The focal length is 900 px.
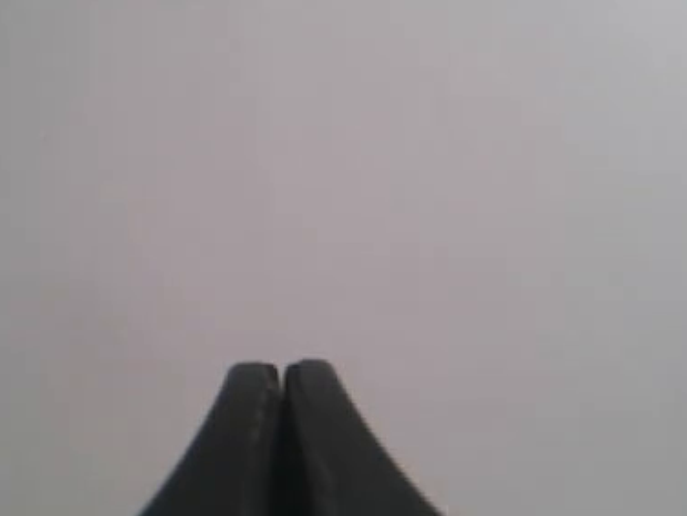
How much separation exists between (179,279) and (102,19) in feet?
0.490

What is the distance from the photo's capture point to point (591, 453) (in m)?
0.550

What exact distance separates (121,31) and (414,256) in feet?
0.675

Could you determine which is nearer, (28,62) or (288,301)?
(28,62)

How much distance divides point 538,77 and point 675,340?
0.172m

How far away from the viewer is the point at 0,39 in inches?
18.29

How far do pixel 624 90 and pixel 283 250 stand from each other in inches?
8.39

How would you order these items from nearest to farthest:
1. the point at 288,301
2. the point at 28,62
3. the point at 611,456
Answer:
the point at 28,62, the point at 288,301, the point at 611,456

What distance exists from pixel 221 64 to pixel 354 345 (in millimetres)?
175

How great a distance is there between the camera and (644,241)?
0.534m

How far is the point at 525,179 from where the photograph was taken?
518 mm

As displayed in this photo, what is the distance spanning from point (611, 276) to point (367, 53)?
7.47 inches

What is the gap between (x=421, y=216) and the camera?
1.682ft

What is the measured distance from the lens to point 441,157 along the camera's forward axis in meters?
0.509

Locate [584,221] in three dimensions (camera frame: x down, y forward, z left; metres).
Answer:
(-0.022, 0.527, -0.136)

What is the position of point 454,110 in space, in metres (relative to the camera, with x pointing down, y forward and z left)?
(-0.083, 0.506, -0.062)

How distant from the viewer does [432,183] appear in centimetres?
51.1

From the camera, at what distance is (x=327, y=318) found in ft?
1.685

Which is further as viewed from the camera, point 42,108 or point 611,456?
point 611,456

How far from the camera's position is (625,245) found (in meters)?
0.532

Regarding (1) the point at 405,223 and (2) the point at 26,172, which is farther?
(1) the point at 405,223

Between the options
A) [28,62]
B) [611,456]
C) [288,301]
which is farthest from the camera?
[611,456]

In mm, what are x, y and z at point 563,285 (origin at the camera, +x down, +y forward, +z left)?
(15, 531, -125)
